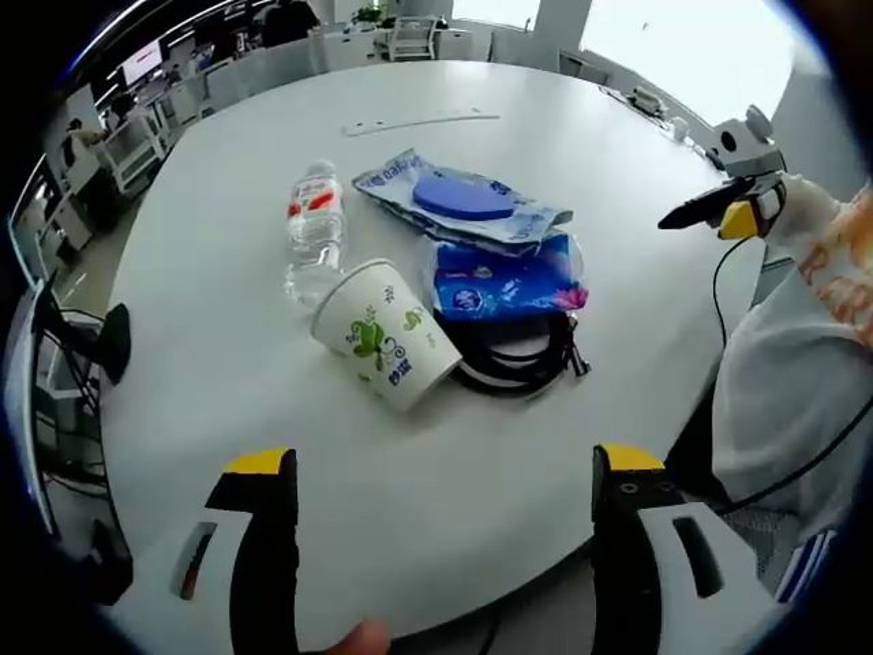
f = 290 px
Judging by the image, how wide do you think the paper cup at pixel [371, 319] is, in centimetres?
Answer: approx. 5.8 centimetres
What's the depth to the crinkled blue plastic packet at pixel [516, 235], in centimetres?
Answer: approx. 21.1 centimetres
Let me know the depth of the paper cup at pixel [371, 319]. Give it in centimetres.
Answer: approx. 16.3 centimetres
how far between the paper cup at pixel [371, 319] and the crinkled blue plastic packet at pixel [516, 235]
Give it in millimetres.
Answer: approx. 127 millimetres
